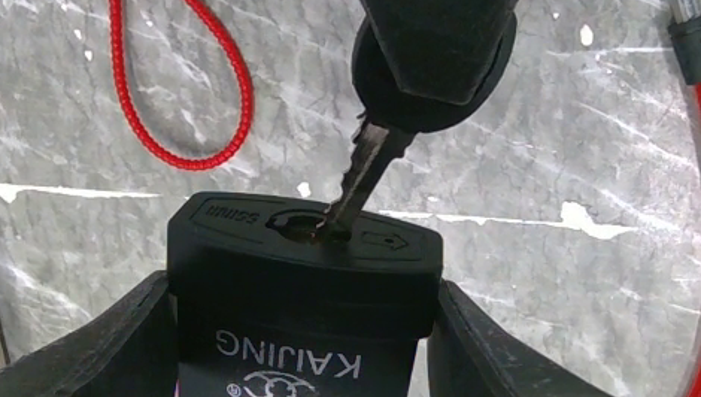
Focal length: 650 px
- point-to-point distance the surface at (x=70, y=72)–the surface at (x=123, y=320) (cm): 24.1
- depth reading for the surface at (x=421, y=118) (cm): 11.5
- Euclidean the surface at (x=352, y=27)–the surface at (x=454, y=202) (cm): 9.2
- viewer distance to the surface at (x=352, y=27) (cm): 28.7
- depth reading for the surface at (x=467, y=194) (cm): 30.2
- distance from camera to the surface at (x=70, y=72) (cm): 31.2
